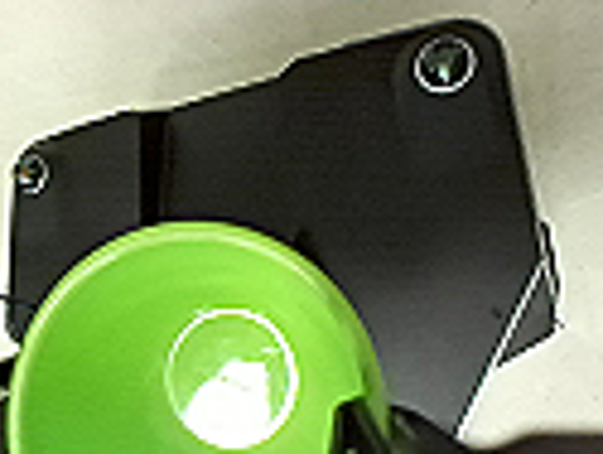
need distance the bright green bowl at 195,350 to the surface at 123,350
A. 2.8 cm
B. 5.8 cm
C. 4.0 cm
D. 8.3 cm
A. 2.8 cm
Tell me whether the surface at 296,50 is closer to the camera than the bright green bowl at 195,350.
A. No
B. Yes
A. No
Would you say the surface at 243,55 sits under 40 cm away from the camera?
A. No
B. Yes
A. No
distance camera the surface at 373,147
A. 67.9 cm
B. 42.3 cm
B. 42.3 cm
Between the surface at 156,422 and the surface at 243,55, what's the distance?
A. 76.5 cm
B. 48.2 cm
A. 76.5 cm
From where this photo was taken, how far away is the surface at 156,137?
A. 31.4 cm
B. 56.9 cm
B. 56.9 cm
